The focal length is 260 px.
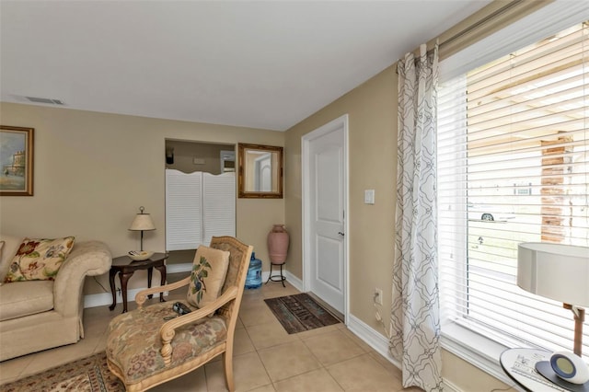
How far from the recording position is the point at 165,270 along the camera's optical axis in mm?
3029

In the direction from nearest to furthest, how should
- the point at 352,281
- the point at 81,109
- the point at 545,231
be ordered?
the point at 545,231 < the point at 352,281 < the point at 81,109

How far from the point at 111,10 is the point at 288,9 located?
1011mm

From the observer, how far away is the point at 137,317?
69.7 inches

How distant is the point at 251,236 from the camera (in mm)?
3939

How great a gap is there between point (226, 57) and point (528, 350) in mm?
2542

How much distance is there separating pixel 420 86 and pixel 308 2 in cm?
88

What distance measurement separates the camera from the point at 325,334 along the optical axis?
2.46 meters

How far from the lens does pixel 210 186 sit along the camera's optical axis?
3.72 metres

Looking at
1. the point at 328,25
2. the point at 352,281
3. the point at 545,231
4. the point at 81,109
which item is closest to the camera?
the point at 545,231

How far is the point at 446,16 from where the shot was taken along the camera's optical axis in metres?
1.52

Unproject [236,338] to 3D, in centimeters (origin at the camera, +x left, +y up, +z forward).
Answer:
(54, -132, 238)

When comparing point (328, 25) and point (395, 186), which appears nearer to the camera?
point (328, 25)

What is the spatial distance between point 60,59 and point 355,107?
2467 mm

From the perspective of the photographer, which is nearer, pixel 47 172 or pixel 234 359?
pixel 234 359

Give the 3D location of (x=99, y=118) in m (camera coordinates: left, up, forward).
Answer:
(2.40, 0.96, 3.15)

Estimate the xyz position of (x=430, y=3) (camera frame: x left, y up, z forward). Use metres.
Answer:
(-0.75, 1.06, 1.41)

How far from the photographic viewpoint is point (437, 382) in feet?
5.28

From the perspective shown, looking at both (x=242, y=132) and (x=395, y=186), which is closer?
(x=395, y=186)

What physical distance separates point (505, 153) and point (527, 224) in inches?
15.8

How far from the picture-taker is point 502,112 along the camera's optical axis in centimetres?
144

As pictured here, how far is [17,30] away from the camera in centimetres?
165

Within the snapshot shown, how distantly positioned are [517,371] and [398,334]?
0.90 meters
